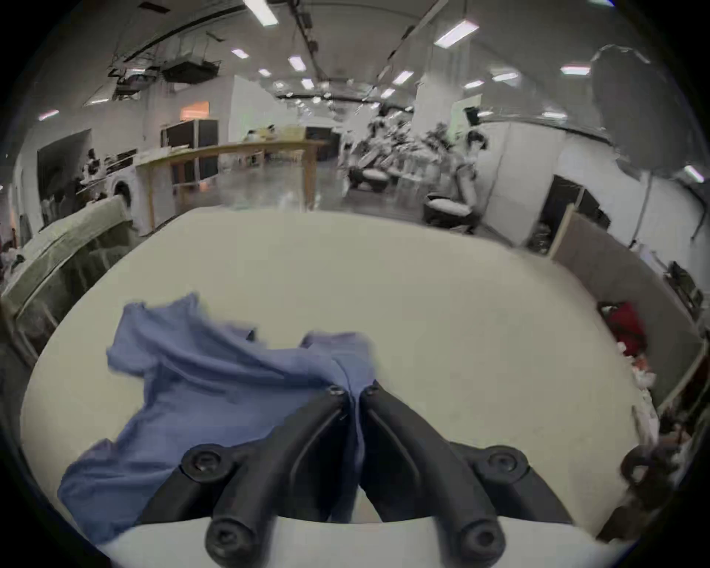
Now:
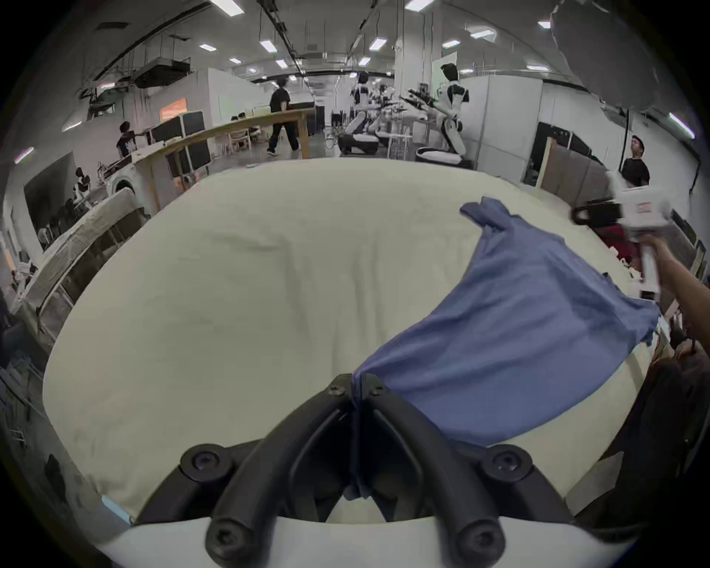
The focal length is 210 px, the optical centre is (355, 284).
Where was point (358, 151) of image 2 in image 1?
[367, 187]
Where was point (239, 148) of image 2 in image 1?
[250, 163]
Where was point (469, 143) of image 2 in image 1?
[480, 192]
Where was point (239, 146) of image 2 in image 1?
[252, 162]
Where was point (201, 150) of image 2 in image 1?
[209, 162]
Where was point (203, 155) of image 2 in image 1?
[211, 167]
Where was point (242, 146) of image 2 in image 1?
[254, 162]
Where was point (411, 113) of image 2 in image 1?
[426, 154]
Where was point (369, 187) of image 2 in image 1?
[365, 277]
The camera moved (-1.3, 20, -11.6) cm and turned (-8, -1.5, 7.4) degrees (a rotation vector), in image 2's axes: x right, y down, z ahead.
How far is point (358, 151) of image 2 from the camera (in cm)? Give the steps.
Match in image 1: (367, 187)
Lens distortion: too large to triangulate
Estimated depth ≈ 313.6 cm
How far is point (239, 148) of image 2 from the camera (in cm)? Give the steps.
Match in image 1: (250, 163)
Lens distortion: too large to triangulate
Estimated depth ≈ 470.4 cm
